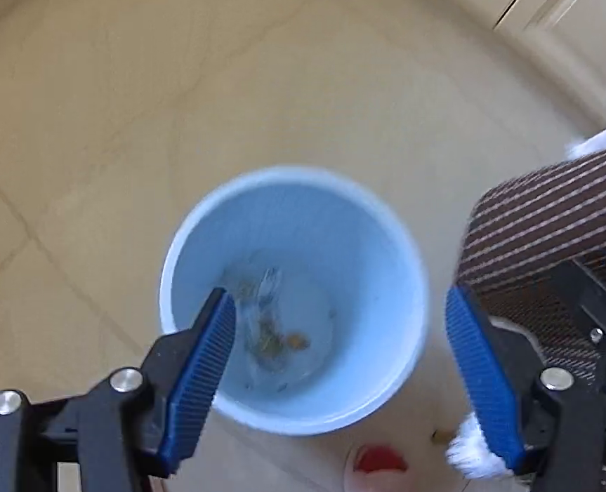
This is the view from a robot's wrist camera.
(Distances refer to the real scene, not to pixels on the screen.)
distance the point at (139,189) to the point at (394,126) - 46.6 cm.
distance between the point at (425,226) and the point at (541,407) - 67.4 cm.
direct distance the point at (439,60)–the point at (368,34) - 16.9 cm.
